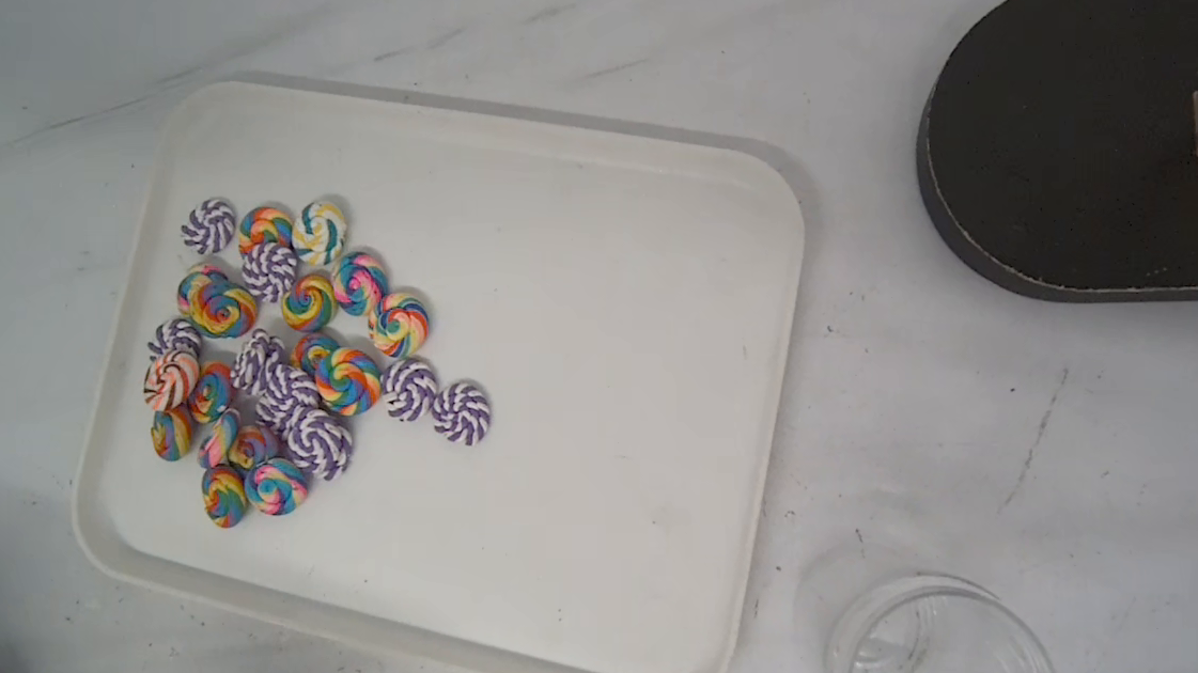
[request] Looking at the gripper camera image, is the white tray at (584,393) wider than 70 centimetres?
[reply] No
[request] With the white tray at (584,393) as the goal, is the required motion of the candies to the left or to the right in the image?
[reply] right
